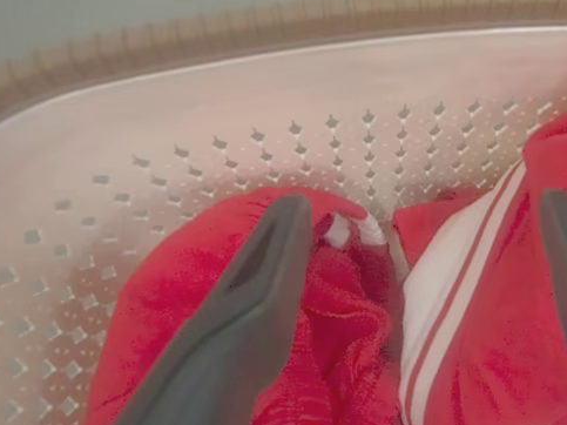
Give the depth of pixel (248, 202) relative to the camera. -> 22.4 centimeters
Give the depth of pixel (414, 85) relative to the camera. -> 18.0 centimeters
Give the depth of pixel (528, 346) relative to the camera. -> 15.9 centimeters
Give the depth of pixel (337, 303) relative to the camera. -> 23.2 centimeters
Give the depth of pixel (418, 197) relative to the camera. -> 25.2 centimeters
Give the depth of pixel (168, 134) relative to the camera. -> 19.8 centimeters
